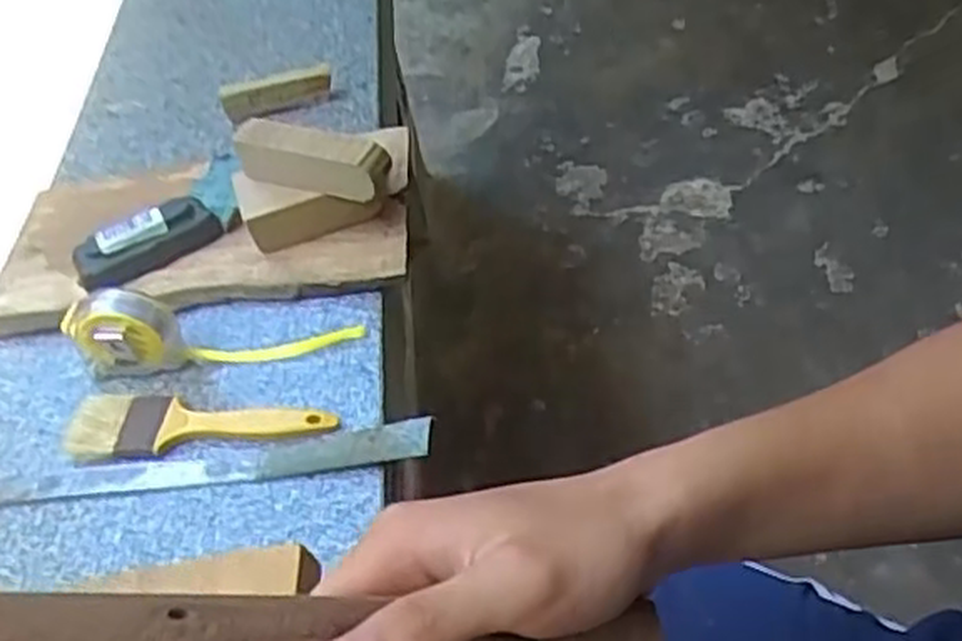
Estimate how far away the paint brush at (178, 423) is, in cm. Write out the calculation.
Opposite edges: (64, 432), (335, 414)
Actual size across the view ~ 17.8 cm
Size in pixels = sqrt((335 - 64)**2 + (432 - 414)**2) = 272 px
Focal length ~ 930 px
Distance = focal length * actual size / size in pixels = 930 * 17.8 / 272 = 60.9 cm
